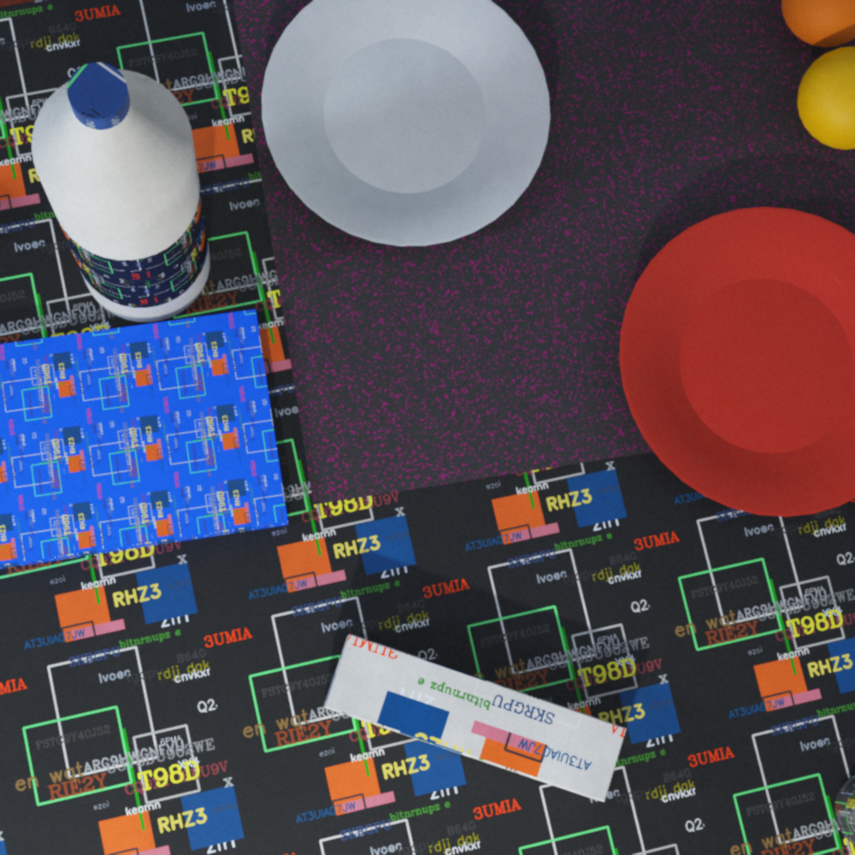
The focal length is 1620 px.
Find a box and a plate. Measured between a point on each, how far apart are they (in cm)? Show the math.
Box: pixel (475, 717), depth ≈ 104.7 cm
Plate: pixel (405, 115), depth ≈ 115.1 cm
Offset in the image plane ≈ 41.2 cm
Depth offset = 115.1 − 104.7 = 10.4 cm
Straight-line distance = √(offset in the image plane² + depth offset²) = √(41.2² + 10.4²) = 42.5 cm
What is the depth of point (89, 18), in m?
1.148
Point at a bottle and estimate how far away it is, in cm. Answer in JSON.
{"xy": [125, 190], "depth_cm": 86.9}
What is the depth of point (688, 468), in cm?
110.9
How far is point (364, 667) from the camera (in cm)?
104.6
